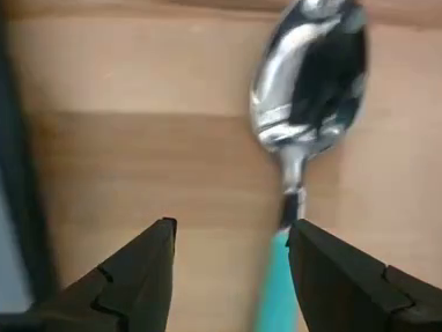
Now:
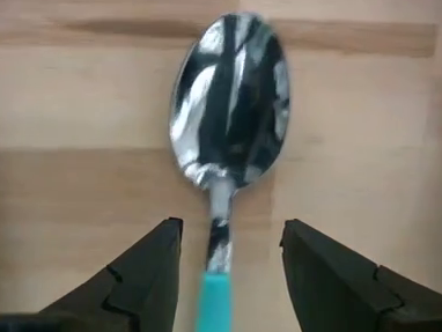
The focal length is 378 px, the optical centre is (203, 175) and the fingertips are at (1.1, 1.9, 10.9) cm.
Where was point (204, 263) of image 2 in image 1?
[276, 225]
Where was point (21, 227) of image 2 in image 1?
[114, 184]
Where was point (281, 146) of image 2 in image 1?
[352, 119]
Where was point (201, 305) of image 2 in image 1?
[270, 271]
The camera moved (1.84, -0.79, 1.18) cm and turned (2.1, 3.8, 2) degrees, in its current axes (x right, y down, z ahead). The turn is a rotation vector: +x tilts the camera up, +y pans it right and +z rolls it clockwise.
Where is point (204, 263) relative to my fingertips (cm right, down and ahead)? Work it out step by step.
In image 1: (276, 225)
Lens distortion: small
Corrected for the turn = (276, 225) rotated by (-2.1, -3.8, -2) degrees = (253, 236)
Parallax in x = 253 − 204 = 49 px
Pixels from centre = 253 − 203 = 50 px
Depth = (focal length × move right − pixels from centre × move ahead) / parallax = (378 × 1.84 − 50 × 1.18) / 49 = (695.52 − 59) / 49 = 636.52 / 49 = 13.0 cm
Right of the camera = (x − centre x) × depth / focal length = (204 − 203) × 13.0 / 378 = 0.0 cm
Down from the camera = (y − centre y) × depth / focal length = (263 − 175) × 13.0 / 378 = 3.0 cm
Offset = (right, down, depth) − fingertips = (0.0, 3.0, 13.0) − (1.1, 1.9, 10.9) = (-1.1, 1.1, 2.1) cm
Between the fingers? no
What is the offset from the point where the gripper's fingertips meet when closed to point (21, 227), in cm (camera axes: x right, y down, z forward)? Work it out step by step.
In image 1: (114, 184)
Lens distortion: small
Corrected for the turn = (114, 184) rotated by (-2.1, -3.8, -2) degrees = (88, 202)
Parallax in x = 88 − 21 = 67 px
Pixels from centre = 88 − 203 = -115 px
Depth = (focal length × move right − pixels from centre × move ahead) / parallax = (378 × 1.84 − (-115) × 1.18) / 67 = (695.52 − (-135.7)) / 67 = 831.22 / 67 = 12.4 cm
Right of the camera = (x − centre x) × depth / focal length = (21 − 203) × 12.4 / 378 = -6.0 cm
Down from the camera = (y − centre y) × depth / focal length = (227 − 175) × 12.4 / 378 = 1.7 cm
Offset = (right, down, depth) − fingertips = (-6.0, 1.7, 12.4) − (1.1, 1.9, 10.9) = (-7.1, -0.2, 1.5) cm
Between the fingers? no
